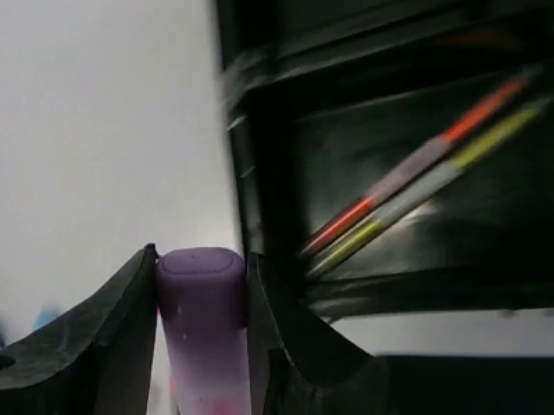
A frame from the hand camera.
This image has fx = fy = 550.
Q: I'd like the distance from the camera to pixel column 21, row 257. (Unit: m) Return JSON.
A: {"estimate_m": 0.432}
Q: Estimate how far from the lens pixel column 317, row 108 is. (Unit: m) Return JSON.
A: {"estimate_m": 0.319}
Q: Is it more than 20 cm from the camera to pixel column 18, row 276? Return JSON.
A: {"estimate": true}
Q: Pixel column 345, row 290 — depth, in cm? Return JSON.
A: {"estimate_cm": 28.1}
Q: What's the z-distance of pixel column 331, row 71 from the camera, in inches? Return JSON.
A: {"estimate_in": 10.1}
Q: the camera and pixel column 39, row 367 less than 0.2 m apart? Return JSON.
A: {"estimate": true}
